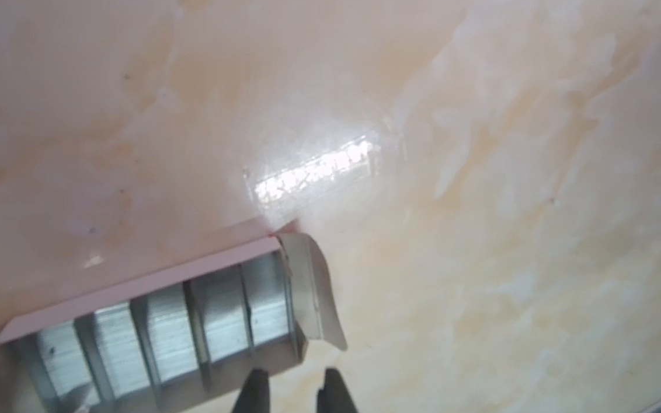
- From where this photo was taken, how far away is the staples at <163, 345>?
- 4 in
- Distance of the opened cardboard tray at <134, 291> from the lens?
- 4 in
- At what distance from the camera does pixel <190, 179> appear?
- 4 in
- Can you tell how far pixel <242, 52> is from the camera?
- 3 in
- How much farther from the camera is pixel <542, 207> than pixel <441, 174>?
- 1 in
- Give me the difference in range between pixel <383, 311> and pixel <194, 324>, the first being farther.
- 1 in
